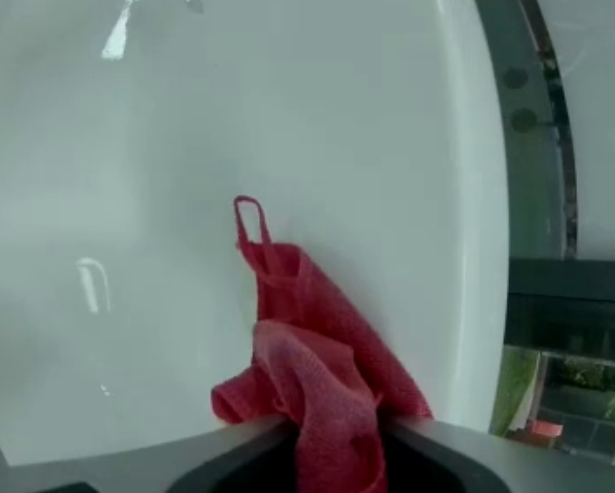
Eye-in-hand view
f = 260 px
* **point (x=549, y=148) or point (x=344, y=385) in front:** point (x=344, y=385)
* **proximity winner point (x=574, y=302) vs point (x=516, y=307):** point (x=574, y=302)
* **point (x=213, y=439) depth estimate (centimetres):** 7.0
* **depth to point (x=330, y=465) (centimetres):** 6.8
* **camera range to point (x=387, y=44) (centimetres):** 10.4
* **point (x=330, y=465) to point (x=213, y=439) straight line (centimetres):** 3.9
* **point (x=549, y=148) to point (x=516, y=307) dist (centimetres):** 34.0
